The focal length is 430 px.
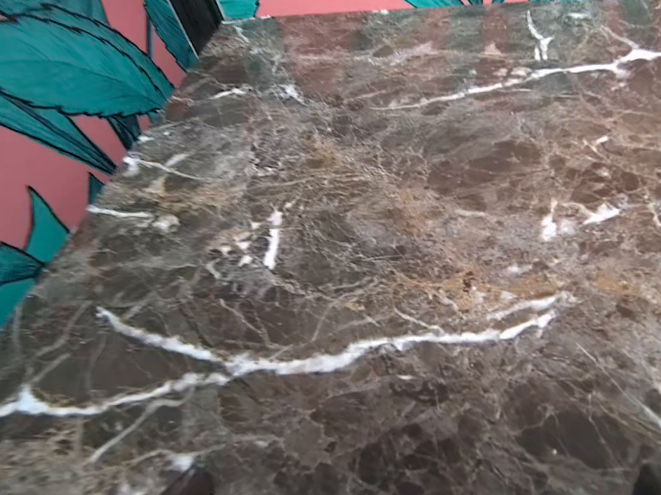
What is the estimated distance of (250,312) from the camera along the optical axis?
0.223 metres

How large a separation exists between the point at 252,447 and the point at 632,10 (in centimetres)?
38.2

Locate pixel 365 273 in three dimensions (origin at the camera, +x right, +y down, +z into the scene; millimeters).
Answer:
(19, 12, 218)

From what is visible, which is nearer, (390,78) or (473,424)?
(473,424)

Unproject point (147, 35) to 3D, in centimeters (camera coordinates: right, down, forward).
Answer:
(-15.6, -17.7, 42.3)

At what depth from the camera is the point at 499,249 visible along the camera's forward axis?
8.01 inches

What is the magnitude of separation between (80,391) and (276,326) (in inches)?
3.57

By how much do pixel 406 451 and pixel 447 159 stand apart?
0.518ft

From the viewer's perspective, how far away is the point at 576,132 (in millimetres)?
235

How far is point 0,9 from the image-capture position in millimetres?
310

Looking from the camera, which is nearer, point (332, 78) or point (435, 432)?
point (435, 432)

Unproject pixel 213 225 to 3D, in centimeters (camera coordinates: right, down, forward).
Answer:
(-6.4, -1.2, 26.8)

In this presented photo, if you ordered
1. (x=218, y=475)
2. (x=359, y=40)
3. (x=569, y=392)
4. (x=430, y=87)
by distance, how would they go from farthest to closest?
(x=359, y=40) > (x=430, y=87) > (x=218, y=475) > (x=569, y=392)

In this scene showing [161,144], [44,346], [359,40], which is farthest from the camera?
[359,40]

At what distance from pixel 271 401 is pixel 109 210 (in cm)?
17.4

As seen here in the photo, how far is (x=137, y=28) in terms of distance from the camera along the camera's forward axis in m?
0.411

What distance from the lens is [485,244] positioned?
20.8 centimetres

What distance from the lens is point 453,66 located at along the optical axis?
0.306 meters

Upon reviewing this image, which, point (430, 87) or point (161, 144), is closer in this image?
point (430, 87)

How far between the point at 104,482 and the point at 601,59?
14.14 inches

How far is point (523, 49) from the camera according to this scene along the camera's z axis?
0.298 meters

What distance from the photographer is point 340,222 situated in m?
0.244

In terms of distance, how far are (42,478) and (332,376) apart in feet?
0.399
